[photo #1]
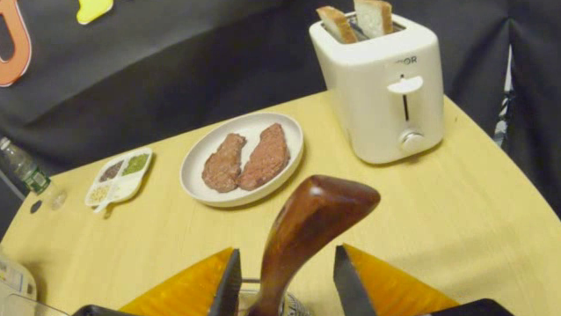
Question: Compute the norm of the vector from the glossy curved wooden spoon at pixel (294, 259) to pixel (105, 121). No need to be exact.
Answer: about 77 centimeters

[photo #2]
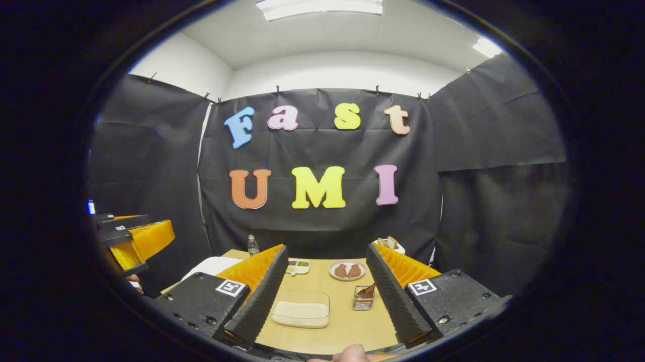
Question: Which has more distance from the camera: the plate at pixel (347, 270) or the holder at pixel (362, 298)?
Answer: the plate

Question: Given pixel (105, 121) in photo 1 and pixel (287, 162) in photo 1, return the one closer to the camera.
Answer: pixel (287, 162) in photo 1

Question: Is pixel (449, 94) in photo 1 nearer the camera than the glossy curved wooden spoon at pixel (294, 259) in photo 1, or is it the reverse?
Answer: the glossy curved wooden spoon at pixel (294, 259) in photo 1

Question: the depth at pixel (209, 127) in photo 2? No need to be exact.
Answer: about 104 centimeters

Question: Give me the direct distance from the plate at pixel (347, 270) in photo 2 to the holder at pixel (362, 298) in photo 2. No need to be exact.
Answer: about 33 centimeters

